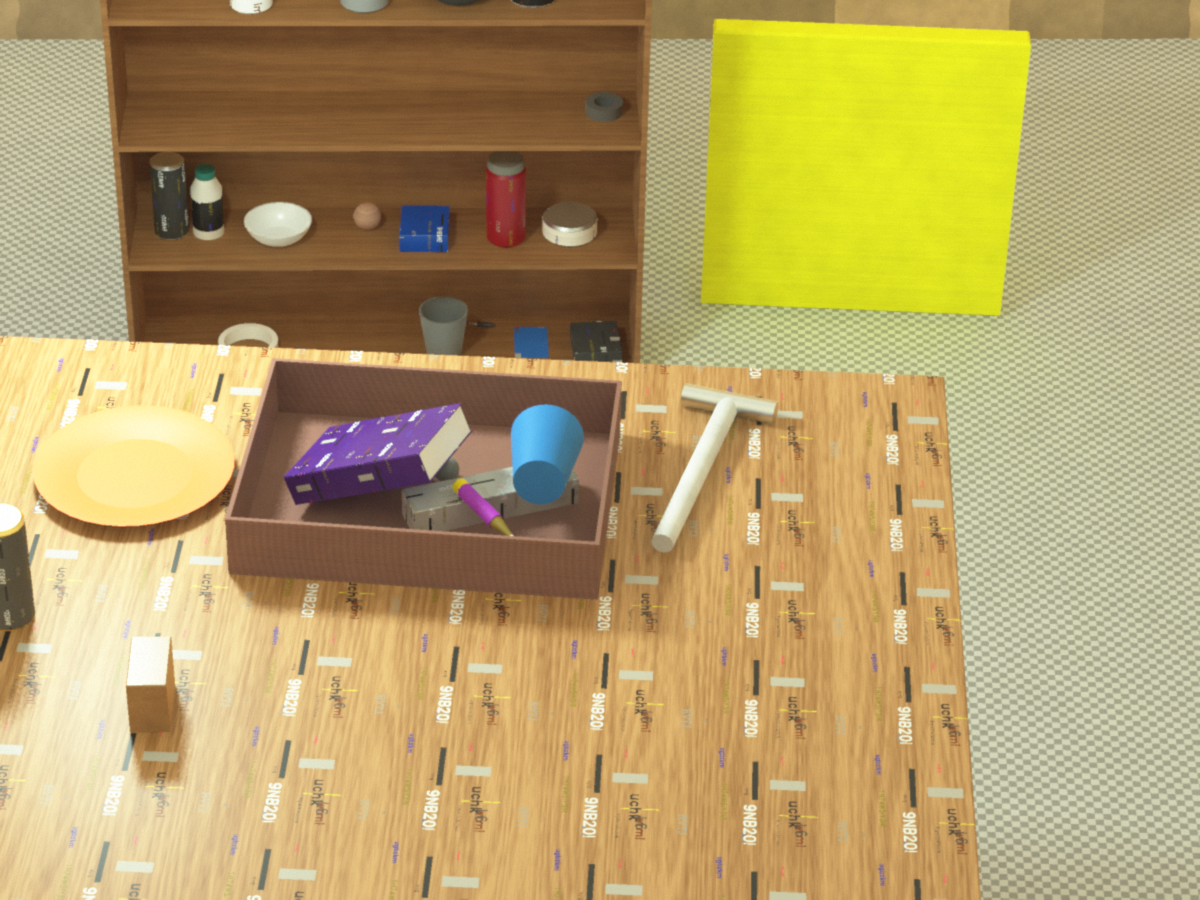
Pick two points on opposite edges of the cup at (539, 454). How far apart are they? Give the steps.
True size ≈ 7.3 cm
Opposite edges: (512, 454), (578, 454)
Size in pixels = 578 - 512 = 66 px
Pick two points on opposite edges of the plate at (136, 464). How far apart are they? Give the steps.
True size ≈ 22.3 cm
Opposite edges: (33, 471), (233, 459)
Size in pixels = sqrt((233 - 33)^2 + (471 - 459)^2) = 200 px
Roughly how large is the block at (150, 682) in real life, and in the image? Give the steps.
True size ≈ 9.6 cm
Opposite edges: (150, 637), (150, 731)
Size in pixels = 731 - 637 = 94 px
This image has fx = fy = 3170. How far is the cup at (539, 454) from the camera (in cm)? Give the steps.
Depth = focal length * true size / size in pixels = 3170 * 7.3 / 66 = 350.6 cm
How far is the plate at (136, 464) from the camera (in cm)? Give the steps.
Depth = focal length * true size / size in pixels = 3170 * 22.3 / 200 = 353.5 cm
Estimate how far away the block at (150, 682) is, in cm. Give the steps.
Depth = focal length * true size / size in pixels = 3170 * 9.6 / 94 = 323.7 cm
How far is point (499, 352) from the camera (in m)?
5.068
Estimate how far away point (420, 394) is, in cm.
361.9
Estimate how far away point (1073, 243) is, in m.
5.374
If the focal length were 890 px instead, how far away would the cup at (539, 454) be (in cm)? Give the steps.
Depth = focal length * true size / size in pixels = 890 * 7.3 / 66 = 98.4 cm
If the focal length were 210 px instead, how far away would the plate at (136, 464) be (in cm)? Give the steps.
Depth = focal length * true size / size in pixels = 210 * 22.3 / 200 = 23.4 cm
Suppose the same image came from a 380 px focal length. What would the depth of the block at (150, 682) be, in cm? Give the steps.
Depth = focal length * true size / size in pixels = 380 * 9.6 / 94 = 38.8 cm
